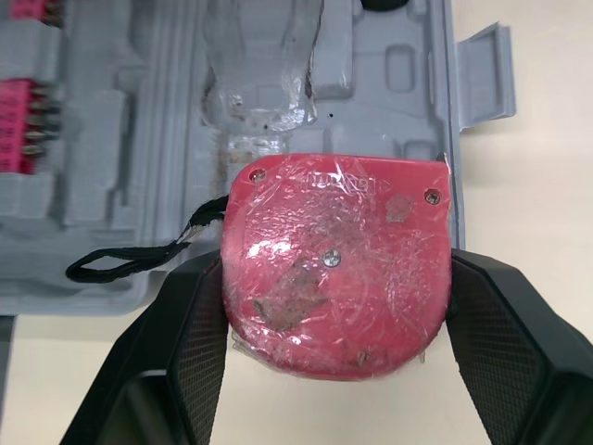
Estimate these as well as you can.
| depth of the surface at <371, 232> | 9.0 centimeters |
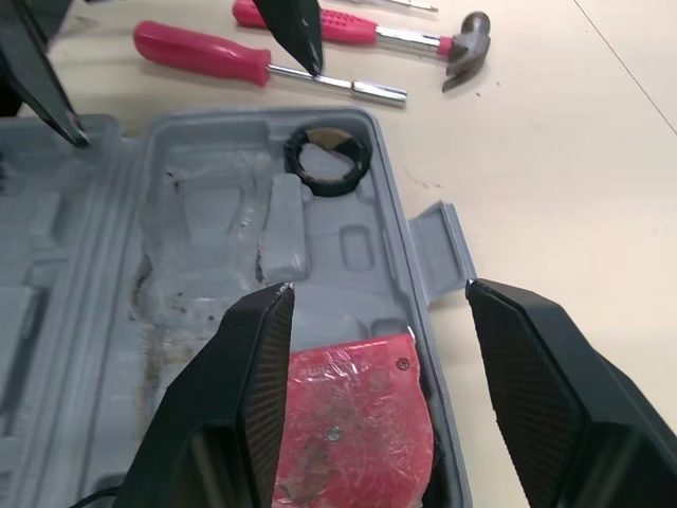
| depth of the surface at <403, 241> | 18.6 centimeters |
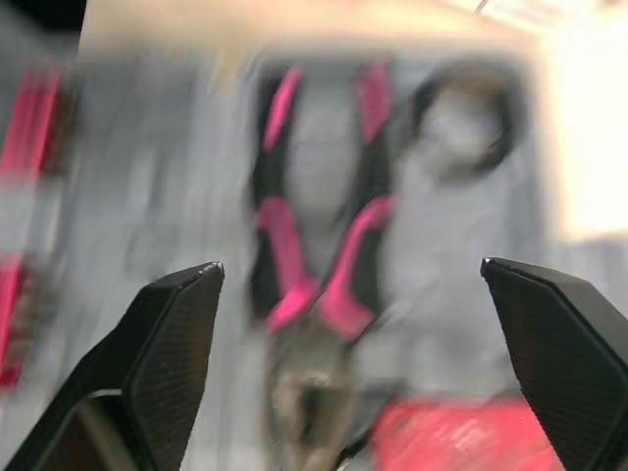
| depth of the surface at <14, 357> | 15.7 centimeters |
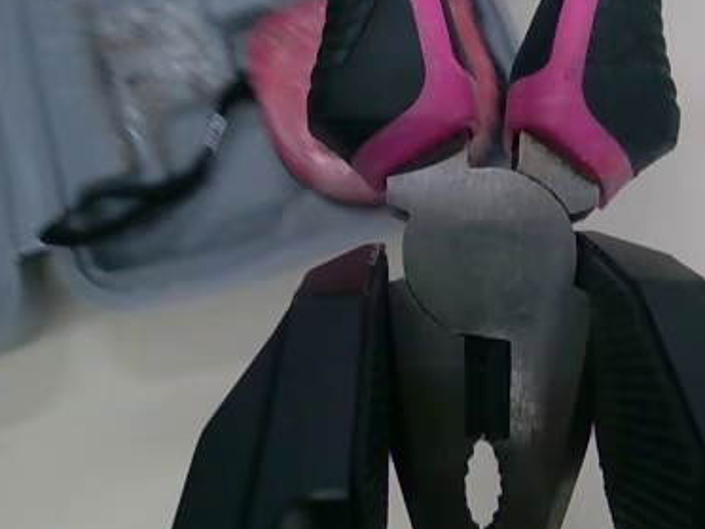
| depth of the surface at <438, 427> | 8.6 centimeters |
